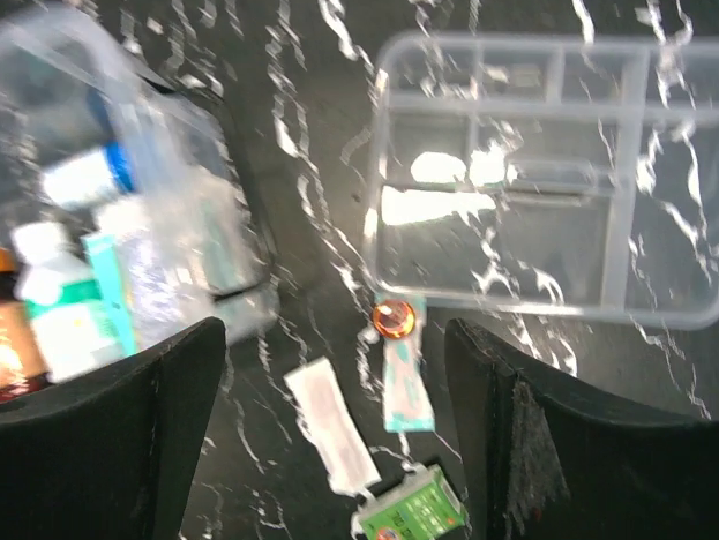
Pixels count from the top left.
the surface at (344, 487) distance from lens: 29.2 cm
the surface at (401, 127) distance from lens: 29.2 cm
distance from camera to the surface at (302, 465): 30.5 cm
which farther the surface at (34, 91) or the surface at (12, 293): the surface at (12, 293)
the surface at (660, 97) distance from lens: 27.3 cm
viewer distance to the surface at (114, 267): 29.0 cm
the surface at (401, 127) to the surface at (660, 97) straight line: 15.7 cm
